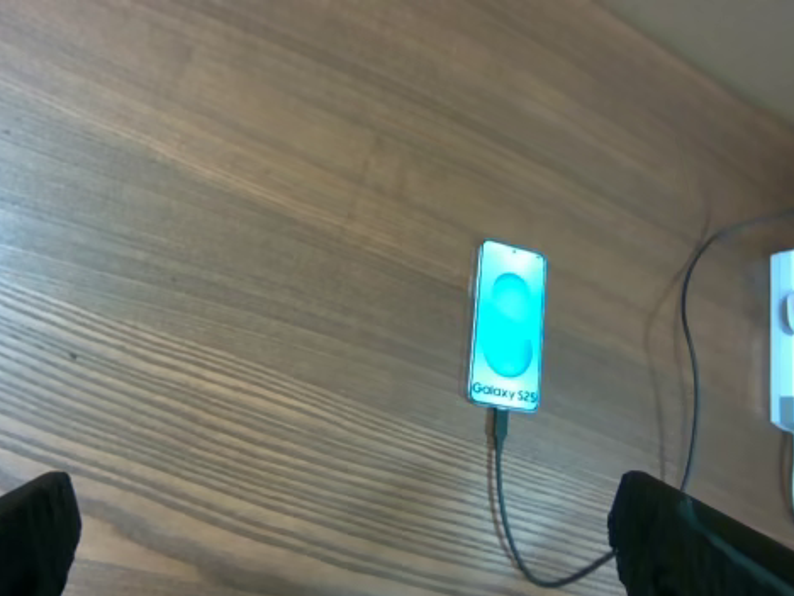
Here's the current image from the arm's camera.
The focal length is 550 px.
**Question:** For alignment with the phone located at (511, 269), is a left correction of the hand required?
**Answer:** Nope

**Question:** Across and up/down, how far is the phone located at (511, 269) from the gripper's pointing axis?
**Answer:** 5.7 inches to the right, 4.5 inches down

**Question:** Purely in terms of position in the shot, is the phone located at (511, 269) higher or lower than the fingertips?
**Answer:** Higher

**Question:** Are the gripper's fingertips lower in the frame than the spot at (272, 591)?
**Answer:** Nope

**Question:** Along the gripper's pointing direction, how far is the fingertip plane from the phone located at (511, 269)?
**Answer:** 15.3 inches

